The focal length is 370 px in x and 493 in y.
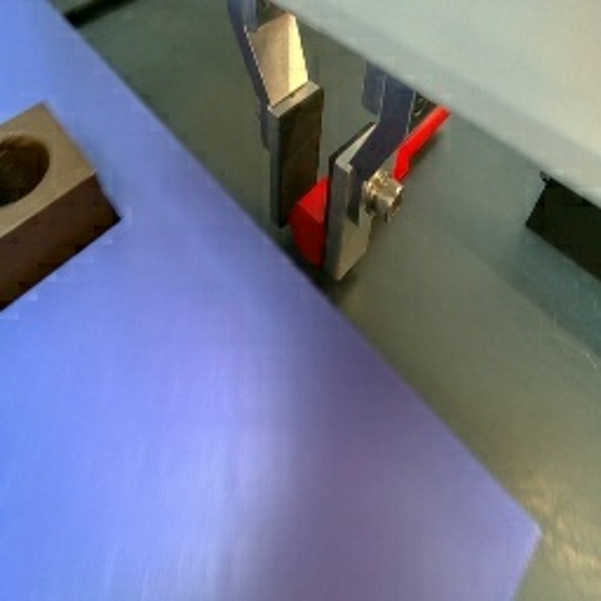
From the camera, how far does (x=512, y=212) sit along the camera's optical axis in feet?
0.551

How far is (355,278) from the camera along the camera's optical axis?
151 millimetres

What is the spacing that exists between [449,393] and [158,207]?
0.345 feet

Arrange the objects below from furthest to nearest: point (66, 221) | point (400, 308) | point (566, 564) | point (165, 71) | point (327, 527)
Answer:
point (165, 71)
point (400, 308)
point (566, 564)
point (66, 221)
point (327, 527)

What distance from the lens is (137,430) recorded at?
6.8 cm

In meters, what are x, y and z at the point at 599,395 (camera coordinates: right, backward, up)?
(0.108, -0.129, -0.024)

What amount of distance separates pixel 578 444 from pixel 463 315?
0.157 ft

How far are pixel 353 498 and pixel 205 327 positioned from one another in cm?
3.9

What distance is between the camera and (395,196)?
11.8cm

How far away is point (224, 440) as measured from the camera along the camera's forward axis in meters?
0.067

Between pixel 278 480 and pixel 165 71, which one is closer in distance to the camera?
pixel 278 480

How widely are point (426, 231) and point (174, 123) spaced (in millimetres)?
136

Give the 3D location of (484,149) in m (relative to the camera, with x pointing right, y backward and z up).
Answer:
(0.098, -0.187, 0.059)

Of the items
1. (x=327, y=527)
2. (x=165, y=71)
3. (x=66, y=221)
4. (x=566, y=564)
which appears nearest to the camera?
(x=327, y=527)

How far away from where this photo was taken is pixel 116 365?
0.074 m

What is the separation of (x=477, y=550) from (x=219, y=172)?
0.517ft

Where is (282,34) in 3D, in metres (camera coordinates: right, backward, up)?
(-0.004, -0.126, 0.070)

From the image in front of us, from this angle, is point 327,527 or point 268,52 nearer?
point 327,527

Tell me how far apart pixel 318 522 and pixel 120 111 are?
104 mm

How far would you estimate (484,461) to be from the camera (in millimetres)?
119

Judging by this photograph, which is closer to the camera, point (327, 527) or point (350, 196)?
point (327, 527)

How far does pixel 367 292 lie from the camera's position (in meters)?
0.148

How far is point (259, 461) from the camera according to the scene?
2.59 inches
